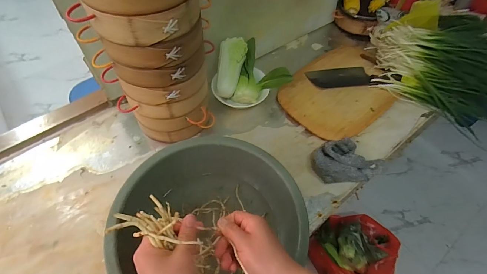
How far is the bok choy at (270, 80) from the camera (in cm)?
70.7
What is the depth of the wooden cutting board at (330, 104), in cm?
75.3
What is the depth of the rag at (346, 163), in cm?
61.1
